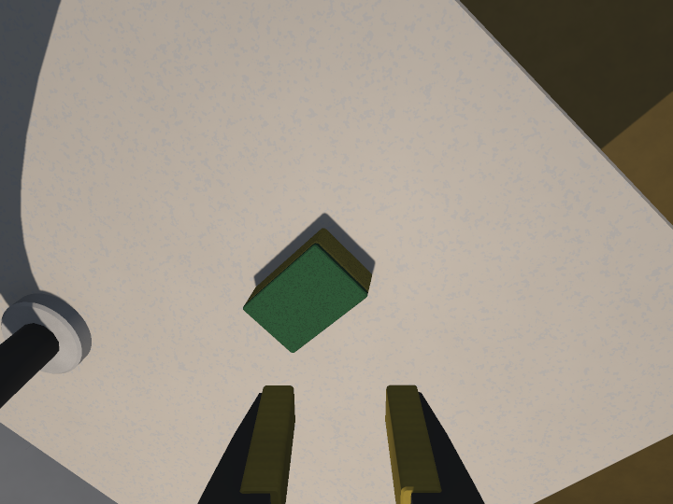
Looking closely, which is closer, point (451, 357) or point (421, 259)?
point (421, 259)

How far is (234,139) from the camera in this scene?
416 millimetres

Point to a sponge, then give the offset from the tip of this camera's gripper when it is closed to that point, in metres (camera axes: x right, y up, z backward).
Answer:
[308,291], offset (-0.024, 0.008, -0.284)

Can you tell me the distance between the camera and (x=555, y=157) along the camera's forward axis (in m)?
0.379

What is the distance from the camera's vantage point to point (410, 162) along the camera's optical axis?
39.9cm

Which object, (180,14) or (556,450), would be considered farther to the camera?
(556,450)

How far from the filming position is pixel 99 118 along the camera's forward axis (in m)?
0.428

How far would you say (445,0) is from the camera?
347mm

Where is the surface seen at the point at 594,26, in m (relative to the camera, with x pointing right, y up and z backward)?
(0.534, 0.468, -1.062)

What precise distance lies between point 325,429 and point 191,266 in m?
0.223

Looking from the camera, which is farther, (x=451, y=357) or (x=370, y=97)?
(x=451, y=357)

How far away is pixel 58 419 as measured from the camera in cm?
60.8

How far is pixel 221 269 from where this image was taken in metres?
0.474

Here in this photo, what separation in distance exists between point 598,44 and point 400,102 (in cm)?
91.7

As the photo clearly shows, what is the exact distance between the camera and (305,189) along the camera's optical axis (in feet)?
1.392

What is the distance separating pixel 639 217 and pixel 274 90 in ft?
0.964

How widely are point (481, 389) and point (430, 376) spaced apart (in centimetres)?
4.9

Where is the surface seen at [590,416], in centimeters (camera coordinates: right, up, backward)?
(23.5, -15.3, -47.4)
